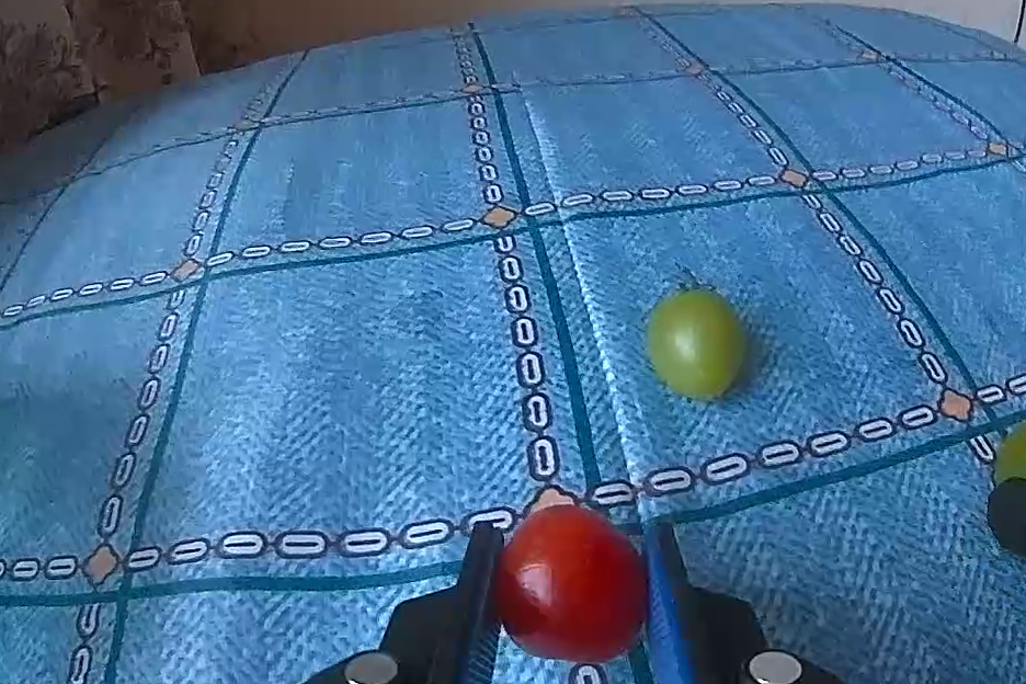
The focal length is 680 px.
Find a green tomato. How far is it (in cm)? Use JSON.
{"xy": [695, 345], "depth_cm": 17.7}
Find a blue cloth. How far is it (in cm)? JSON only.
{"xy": [354, 371], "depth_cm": 19.9}
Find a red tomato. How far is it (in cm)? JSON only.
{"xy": [568, 584], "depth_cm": 10.4}
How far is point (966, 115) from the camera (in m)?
0.308
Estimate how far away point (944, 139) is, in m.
0.292
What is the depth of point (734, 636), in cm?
8.5
